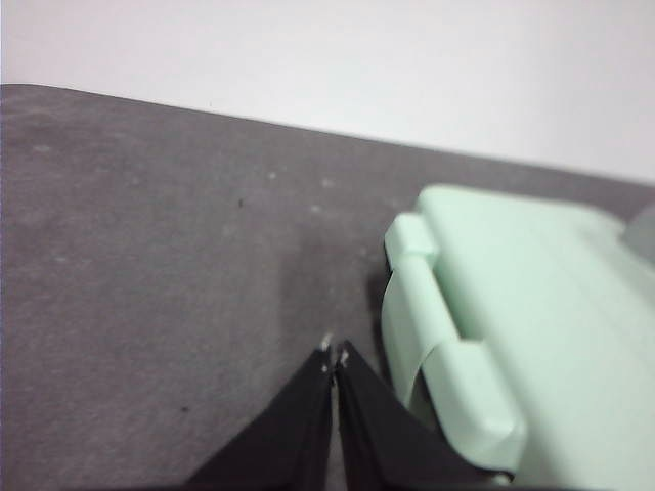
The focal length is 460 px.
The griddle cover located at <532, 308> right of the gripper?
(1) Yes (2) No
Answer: (1)
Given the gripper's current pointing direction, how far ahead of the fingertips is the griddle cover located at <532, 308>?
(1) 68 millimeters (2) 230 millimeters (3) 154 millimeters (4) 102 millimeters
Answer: (4)
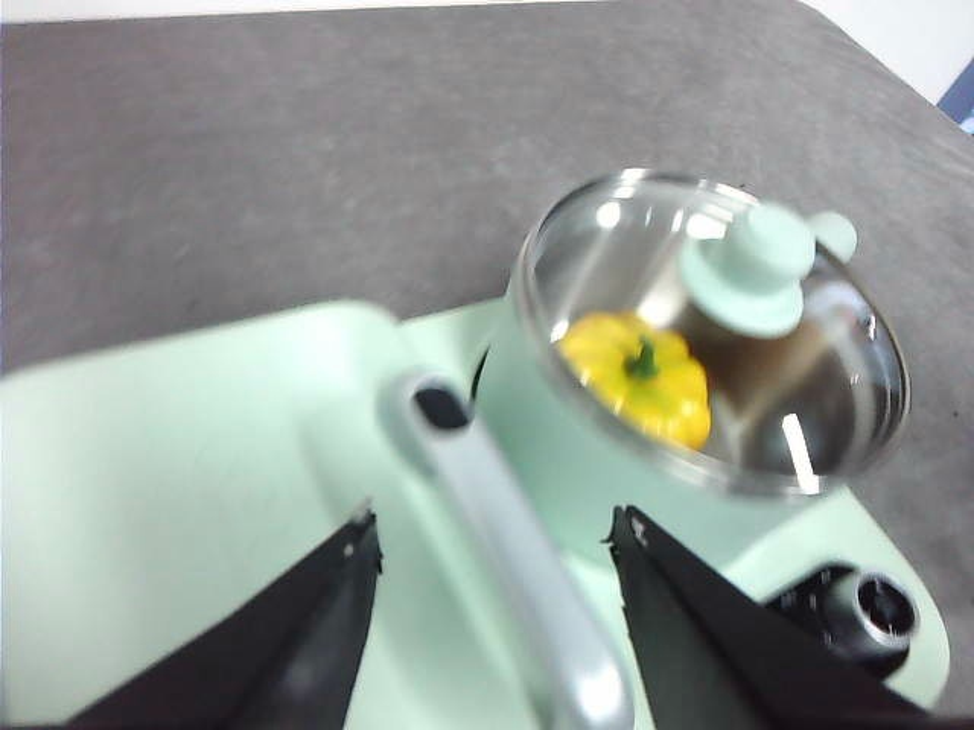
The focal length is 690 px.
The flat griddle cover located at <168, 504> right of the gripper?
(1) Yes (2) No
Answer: (2)
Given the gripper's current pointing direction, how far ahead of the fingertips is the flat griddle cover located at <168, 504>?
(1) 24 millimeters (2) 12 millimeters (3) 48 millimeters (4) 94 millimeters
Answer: (4)
